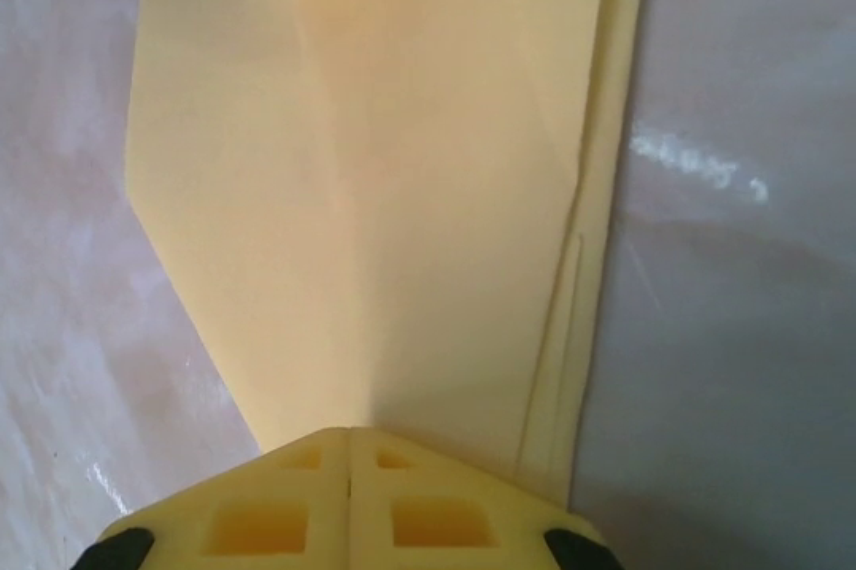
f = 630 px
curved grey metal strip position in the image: not found
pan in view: 0
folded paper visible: 1
